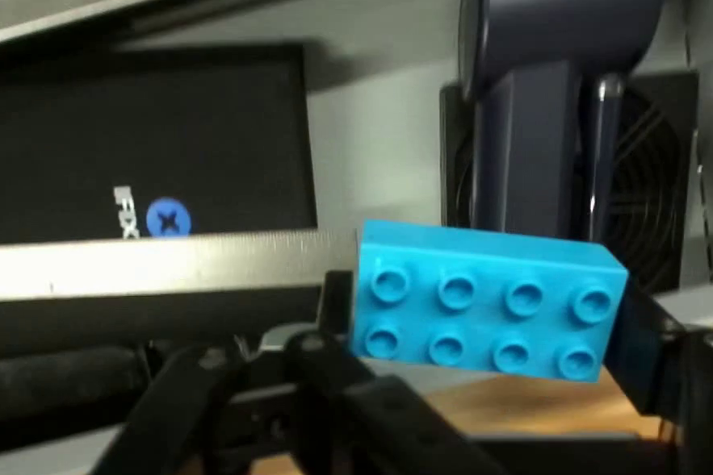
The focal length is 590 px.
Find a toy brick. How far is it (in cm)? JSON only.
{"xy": [484, 306], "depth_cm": 14.5}
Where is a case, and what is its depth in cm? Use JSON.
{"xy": [93, 128], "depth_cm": 27.1}
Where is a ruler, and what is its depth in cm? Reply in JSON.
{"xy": [229, 263], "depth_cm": 28.3}
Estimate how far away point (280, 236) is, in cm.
27.9
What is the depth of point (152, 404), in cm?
10.0
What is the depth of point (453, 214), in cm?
30.6
